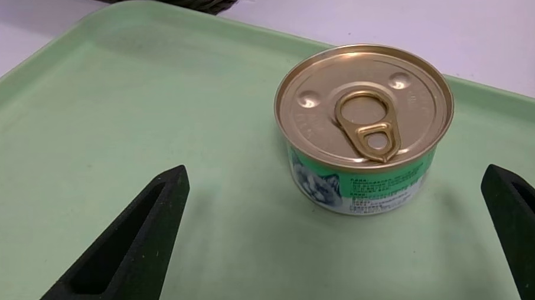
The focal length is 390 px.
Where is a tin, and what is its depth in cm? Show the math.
Position in the image: (364, 106)
Edge pixels: (318, 204), (392, 48)
Span in the image = √((392 - 318)² + (204 - 48)²) = 173 px
True span ≈ 7.0 cm
Depth = focal length × true span / span in the image = 390 × 7.0 / 173 = 15.8 cm
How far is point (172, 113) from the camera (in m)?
0.204
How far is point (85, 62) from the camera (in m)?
0.228
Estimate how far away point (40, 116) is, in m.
0.207
